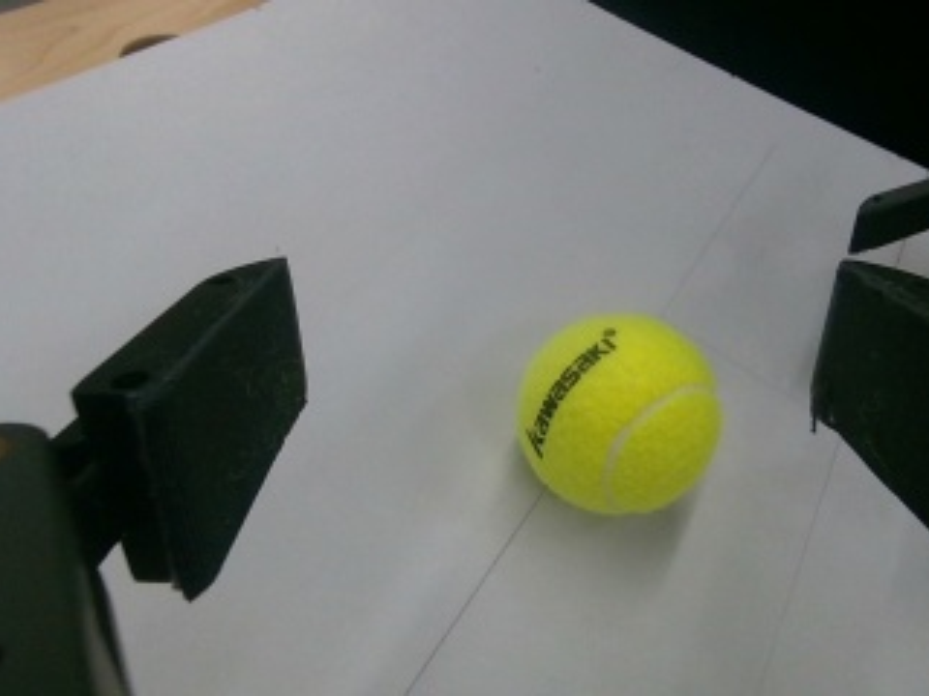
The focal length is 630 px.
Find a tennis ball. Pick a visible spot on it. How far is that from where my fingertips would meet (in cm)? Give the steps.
Where the fingertips would meet: pixel (546, 320), depth ~ 10.8 cm
Tennis ball: pixel (619, 410), depth ~ 18.2 cm
Forward = object depth - fingertip depth = 18.2 - 10.8 = 7.4 cm
Right of the fingertips ~ 2.4 cm
Down from the fingertips ~ 2.3 cm
Total distance = sqrt(forward**2 + right**2 + down**2) = sqrt(7.4**2 + 2.4**2 + 2.3**2) = 8.1 cm
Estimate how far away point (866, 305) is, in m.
0.089
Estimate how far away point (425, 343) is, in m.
0.255
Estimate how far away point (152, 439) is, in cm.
6.6
